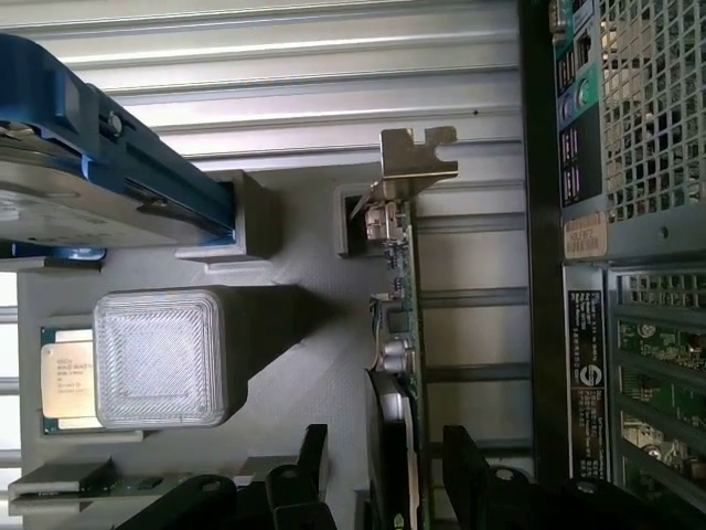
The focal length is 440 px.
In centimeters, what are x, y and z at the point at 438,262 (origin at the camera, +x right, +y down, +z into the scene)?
(4.6, -0.4, 23.1)

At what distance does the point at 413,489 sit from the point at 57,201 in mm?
146

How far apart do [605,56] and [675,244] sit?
8.4cm

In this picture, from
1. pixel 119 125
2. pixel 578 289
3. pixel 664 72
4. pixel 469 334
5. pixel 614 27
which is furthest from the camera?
pixel 469 334

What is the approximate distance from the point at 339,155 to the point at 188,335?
0.555 ft

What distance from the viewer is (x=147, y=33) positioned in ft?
0.80

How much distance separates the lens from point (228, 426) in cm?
22.6

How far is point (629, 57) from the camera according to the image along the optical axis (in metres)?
0.15

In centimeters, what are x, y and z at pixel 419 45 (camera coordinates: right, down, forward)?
(3.7, -12.3, 23.6)

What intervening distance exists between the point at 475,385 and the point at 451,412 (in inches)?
0.75

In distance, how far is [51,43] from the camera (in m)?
0.25

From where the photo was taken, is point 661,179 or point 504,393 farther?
point 504,393

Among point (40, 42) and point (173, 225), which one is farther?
point (40, 42)

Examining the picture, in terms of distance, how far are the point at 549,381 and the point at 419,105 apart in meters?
0.16

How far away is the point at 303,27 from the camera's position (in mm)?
240

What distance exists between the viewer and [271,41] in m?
0.24

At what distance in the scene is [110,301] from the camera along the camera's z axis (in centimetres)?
8.8

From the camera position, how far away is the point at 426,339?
0.755ft

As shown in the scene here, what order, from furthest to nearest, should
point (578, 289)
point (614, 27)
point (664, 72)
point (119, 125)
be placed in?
point (578, 289) → point (614, 27) → point (664, 72) → point (119, 125)

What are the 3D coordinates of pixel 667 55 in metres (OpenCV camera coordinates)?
(0.097, -0.066, 0.132)

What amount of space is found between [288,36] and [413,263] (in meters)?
0.17

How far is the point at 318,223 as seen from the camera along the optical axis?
229mm
